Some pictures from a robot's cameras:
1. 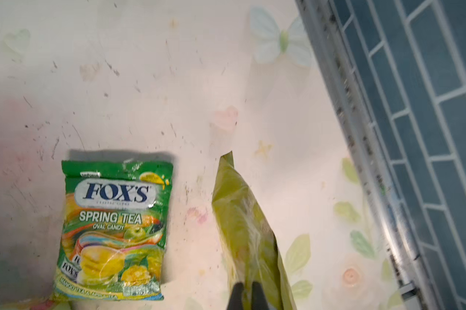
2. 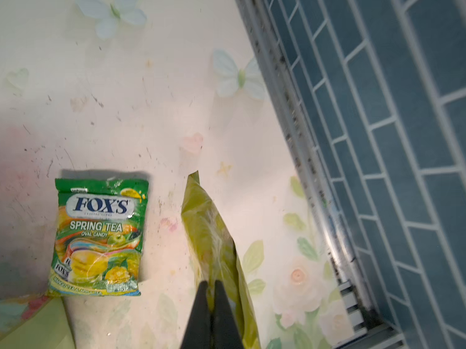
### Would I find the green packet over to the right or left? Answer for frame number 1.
Left.

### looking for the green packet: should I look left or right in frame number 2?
Left.

